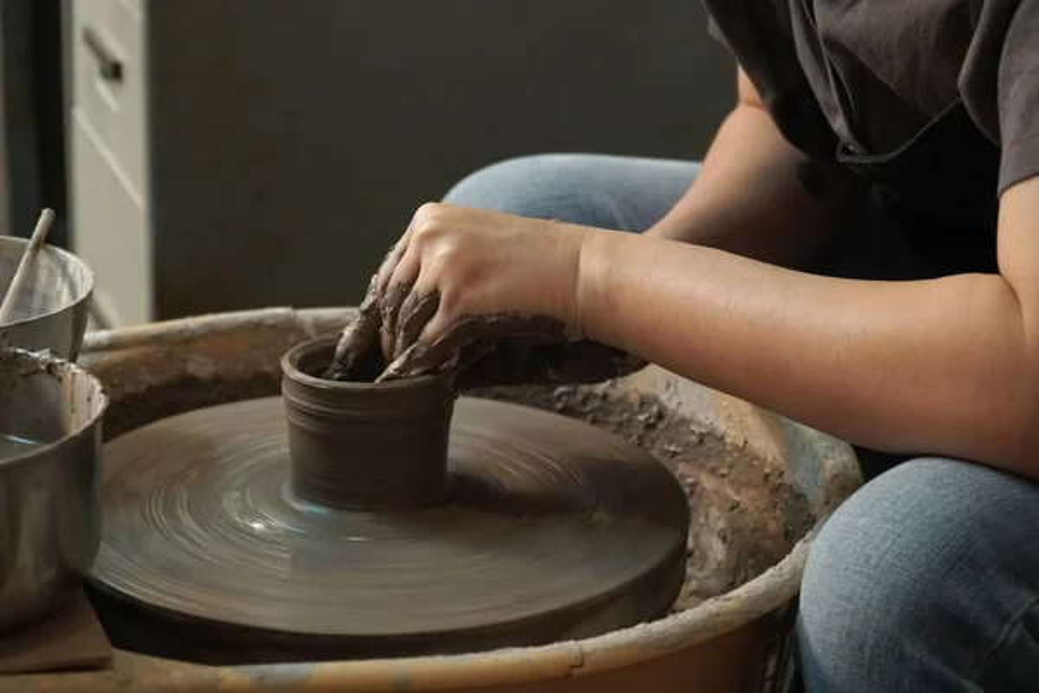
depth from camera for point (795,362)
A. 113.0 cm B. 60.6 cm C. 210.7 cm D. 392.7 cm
A. 113.0 cm

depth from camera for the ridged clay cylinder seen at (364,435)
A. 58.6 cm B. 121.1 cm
B. 121.1 cm

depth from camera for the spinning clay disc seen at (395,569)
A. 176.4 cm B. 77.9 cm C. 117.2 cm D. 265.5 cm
C. 117.2 cm

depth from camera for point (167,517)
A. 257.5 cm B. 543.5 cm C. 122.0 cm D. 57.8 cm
C. 122.0 cm

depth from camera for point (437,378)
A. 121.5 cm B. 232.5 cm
A. 121.5 cm

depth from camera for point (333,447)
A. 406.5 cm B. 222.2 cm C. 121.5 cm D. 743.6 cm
C. 121.5 cm

